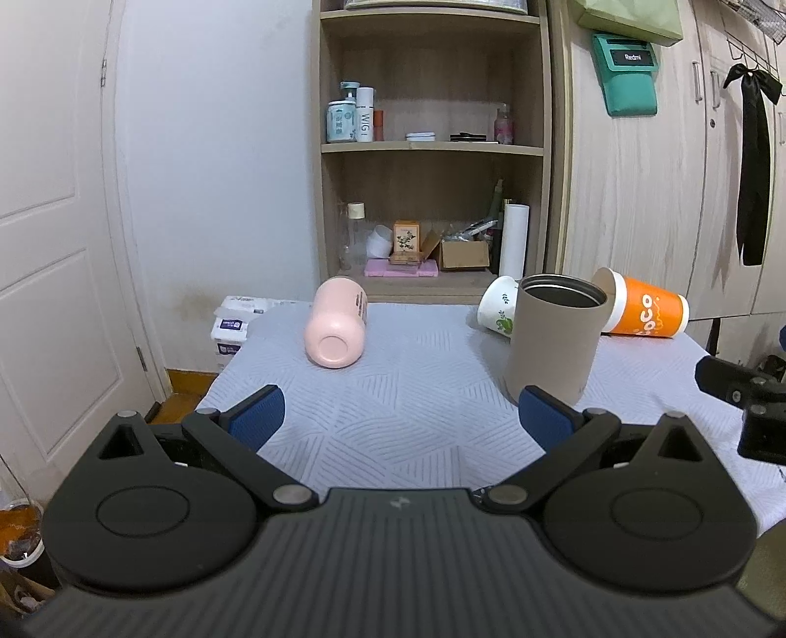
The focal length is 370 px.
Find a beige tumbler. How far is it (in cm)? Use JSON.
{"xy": [560, 313], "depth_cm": 24.4}
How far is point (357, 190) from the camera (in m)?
0.967
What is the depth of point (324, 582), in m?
0.040
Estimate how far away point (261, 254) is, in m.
1.126
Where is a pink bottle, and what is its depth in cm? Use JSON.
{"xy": [334, 335], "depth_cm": 33.0}
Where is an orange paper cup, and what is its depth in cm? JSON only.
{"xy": [648, 311], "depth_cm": 36.7}
